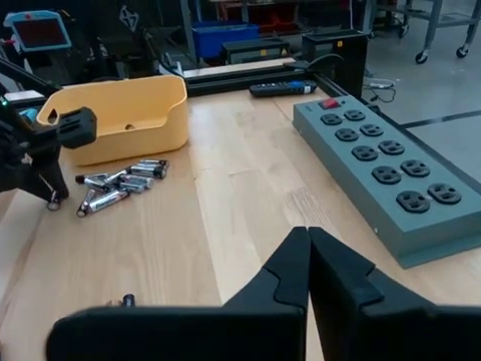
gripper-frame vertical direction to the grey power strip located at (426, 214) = down
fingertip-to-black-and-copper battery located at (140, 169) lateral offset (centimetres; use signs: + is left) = 20.1
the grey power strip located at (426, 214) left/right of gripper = right
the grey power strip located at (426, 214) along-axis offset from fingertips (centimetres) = 19.3
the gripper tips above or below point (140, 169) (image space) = below
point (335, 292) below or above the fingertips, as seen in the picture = below
